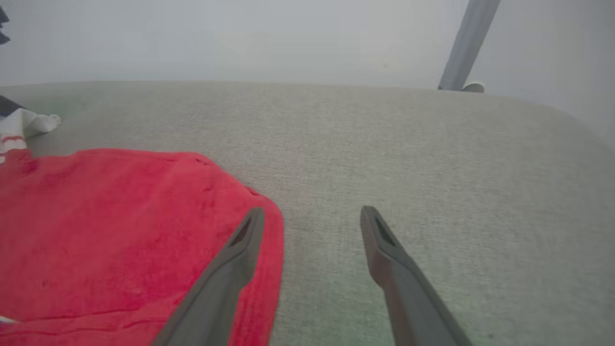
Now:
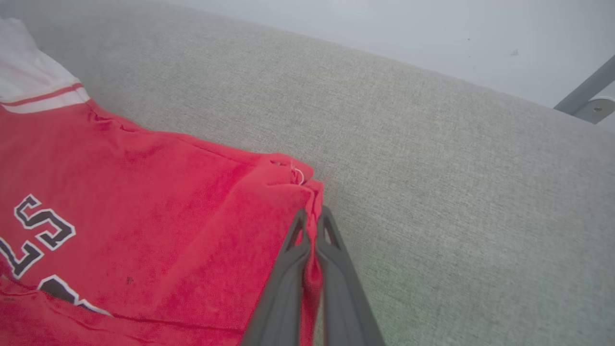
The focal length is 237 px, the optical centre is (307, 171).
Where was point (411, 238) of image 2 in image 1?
[306, 182]
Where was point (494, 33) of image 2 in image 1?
[367, 58]
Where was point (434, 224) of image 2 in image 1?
[324, 169]
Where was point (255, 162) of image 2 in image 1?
[163, 156]
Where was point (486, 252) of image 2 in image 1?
[370, 178]
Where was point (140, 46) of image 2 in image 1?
[65, 109]
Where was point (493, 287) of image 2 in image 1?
[380, 200]
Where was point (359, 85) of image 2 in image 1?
[258, 98]
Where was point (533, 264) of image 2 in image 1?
[409, 177]
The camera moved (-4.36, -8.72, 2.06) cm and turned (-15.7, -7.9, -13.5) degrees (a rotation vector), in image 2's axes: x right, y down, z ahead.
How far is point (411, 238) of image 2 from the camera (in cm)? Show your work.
Same point in image 1: (306, 182)
Lens distortion: small
With the camera's turn undone = (306, 182) rotated by (15.7, 7.9, 13.5) degrees = (344, 120)
Parallax in y = 120 - 238 = -118 px
Pixels from centre = 120 - 171 = -51 px
Depth = (focal length * move down - pixels from centre * move ahead) / parallax = (237 * (-8.72) - (-51) * 2.06) / (-118) = (-2066.64 - (-105.06)) / (-118) = -1961.58 / (-118) = 16.6 cm
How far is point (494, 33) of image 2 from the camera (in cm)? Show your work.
Same point in image 1: (367, 58)
Lens distortion: too large to triangulate
Estimated depth ≈ 34.3 cm
